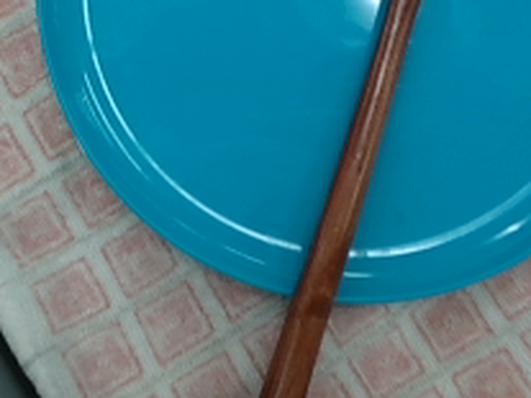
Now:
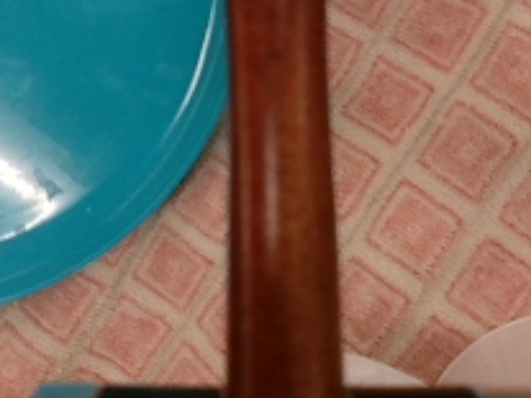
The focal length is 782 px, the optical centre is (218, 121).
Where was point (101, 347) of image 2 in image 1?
[360, 362]
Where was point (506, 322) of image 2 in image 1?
out of view
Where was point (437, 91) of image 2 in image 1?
out of view
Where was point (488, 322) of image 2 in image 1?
out of view
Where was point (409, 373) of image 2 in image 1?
out of view
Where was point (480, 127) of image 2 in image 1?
out of view
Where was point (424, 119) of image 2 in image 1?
out of view
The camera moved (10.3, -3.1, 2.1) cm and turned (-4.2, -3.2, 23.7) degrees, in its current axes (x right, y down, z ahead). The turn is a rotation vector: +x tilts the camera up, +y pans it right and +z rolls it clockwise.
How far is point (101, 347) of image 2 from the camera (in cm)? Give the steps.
Same point in image 1: (360, 362)
Lens distortion: small
With the camera's turn undone = (360, 362) rotated by (4.2, 3.2, -23.7) degrees = (475, 220)
Disparity in x = 475 - 101 = 374 px
Pixels from centre = 475 - 218 = 257 px
Depth = (focal length * move right - pixels from centre * move ahead) / disparity = (782 * 10.3 - 257 * 2.1) / 374 = (8054.6 - 539.7) / 374 = 7514.9 / 374 = 20.1 cm
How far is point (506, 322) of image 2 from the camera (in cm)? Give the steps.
Same point in image 1: out of view, so can't triangulate
Depth by eye: about 18.5 cm
